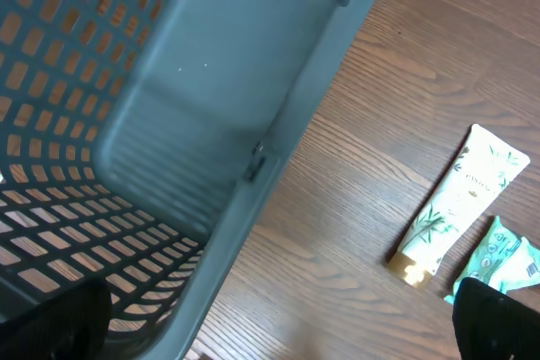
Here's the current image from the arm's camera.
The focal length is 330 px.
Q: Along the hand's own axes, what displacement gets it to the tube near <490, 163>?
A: 25.3 centimetres right, 7.8 centimetres down and 28.4 centimetres forward
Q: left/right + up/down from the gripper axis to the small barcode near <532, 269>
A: 28.6 centimetres right and 17.6 centimetres down
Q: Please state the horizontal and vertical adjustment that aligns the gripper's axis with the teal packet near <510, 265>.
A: 25.9 centimetres right and 17.0 centimetres down
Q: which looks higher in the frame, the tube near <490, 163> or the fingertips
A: the tube near <490, 163>
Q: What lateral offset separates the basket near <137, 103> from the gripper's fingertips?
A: 19.0 centimetres left
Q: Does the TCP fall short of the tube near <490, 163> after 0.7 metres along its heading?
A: no
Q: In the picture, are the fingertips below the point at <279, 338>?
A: no
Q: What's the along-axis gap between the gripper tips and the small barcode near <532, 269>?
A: approx. 21.1 centimetres
